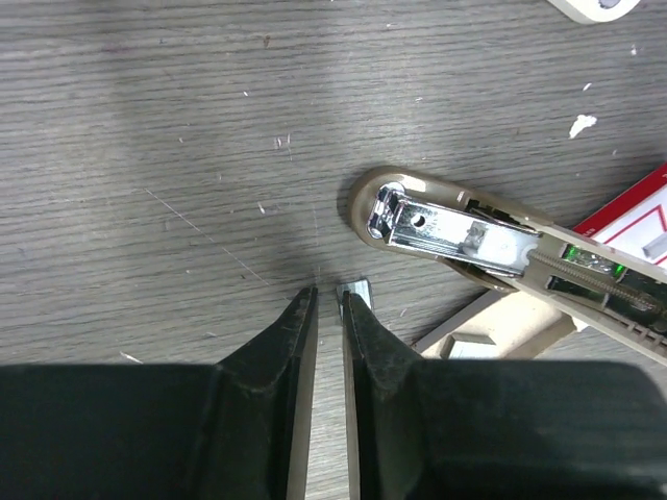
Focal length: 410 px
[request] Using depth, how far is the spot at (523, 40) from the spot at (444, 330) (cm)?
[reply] 10.6
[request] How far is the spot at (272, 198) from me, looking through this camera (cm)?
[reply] 13.4
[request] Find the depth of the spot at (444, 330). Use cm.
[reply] 16.3
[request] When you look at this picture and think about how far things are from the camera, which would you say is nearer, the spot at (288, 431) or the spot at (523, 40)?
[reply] spot at (288, 431)
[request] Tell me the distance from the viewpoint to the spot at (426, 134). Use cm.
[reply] 13.5
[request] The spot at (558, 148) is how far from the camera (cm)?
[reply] 14.6
